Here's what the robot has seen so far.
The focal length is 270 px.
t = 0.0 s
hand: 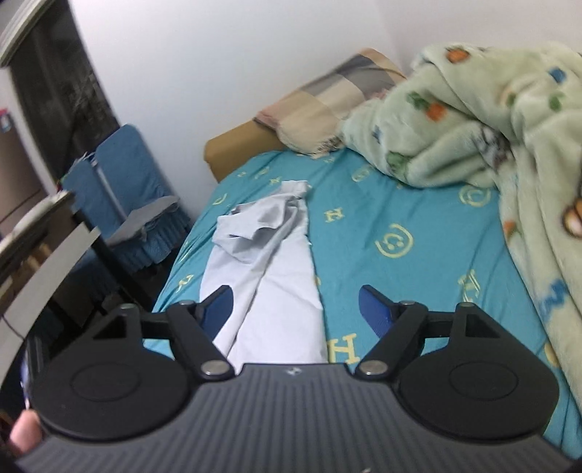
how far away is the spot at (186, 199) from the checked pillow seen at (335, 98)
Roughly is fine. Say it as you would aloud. one hundred two centimetres
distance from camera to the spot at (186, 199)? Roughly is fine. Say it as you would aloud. one hundred fifty-two centimetres
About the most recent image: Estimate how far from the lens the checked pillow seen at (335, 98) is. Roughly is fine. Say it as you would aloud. one hundred three centimetres
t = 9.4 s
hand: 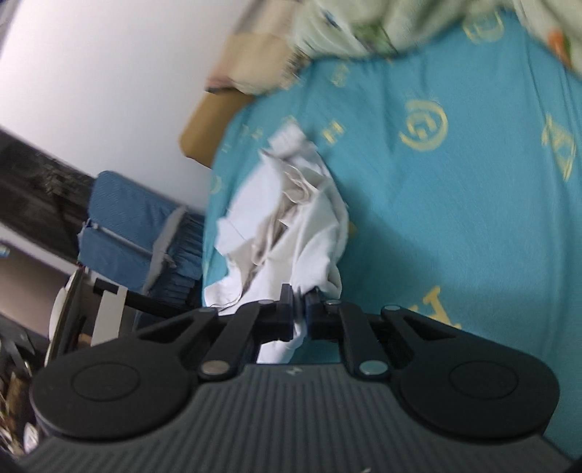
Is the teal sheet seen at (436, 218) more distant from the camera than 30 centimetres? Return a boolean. false
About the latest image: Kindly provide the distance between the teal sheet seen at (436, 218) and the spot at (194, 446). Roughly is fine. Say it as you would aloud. twenty-five centimetres
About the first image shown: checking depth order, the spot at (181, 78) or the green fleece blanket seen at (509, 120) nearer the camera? the green fleece blanket seen at (509, 120)
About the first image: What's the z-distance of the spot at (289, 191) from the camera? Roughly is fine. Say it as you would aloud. seventy-one centimetres
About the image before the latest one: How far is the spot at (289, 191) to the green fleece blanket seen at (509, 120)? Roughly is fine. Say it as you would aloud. fifty-five centimetres
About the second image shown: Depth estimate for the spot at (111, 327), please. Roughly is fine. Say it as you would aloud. sixty-eight centimetres
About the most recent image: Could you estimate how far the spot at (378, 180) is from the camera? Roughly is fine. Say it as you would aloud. thirty-one centimetres
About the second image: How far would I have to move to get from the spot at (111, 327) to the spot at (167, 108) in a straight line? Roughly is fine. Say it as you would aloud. ninety-seven centimetres
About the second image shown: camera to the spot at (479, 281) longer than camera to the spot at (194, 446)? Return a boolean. true
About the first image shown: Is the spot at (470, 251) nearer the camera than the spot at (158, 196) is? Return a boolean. true
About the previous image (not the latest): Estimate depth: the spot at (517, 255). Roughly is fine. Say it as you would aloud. twenty-eight centimetres
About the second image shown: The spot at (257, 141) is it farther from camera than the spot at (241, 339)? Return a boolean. true
